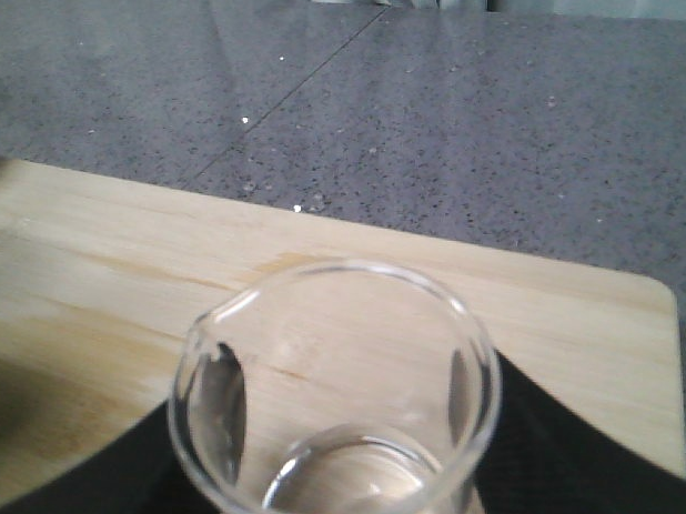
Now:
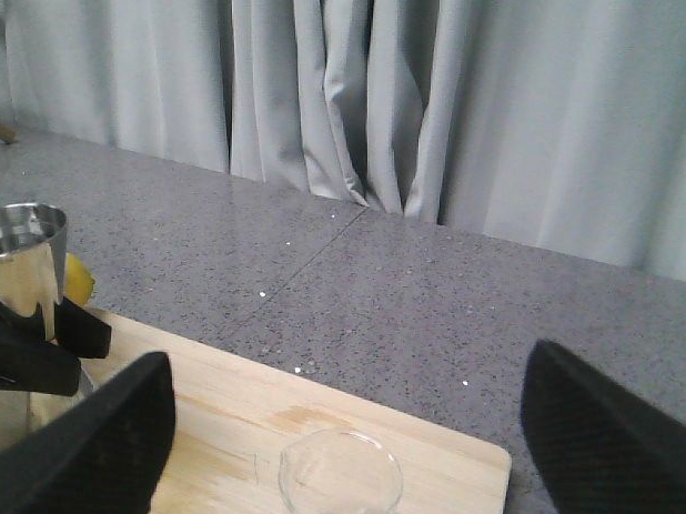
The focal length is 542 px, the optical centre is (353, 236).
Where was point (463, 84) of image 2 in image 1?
out of view
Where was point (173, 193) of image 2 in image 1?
[130, 24]
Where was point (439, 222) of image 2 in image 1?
[489, 8]
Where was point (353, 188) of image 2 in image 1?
out of view
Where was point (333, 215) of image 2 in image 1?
[342, 20]
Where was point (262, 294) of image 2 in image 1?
[245, 120]
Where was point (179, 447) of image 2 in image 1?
[90, 337]
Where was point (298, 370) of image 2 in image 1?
[298, 208]
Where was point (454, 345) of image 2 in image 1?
[535, 149]
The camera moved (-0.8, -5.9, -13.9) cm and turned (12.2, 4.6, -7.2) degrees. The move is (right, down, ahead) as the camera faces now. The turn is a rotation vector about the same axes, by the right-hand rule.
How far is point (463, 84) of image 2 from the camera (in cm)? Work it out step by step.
Match in image 1: out of view, so can't triangulate
Depth by eye ≈ 57.6 cm
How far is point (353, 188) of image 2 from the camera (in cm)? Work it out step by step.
Match in image 1: out of view, so can't triangulate
Depth by eye ≈ 64.9 cm
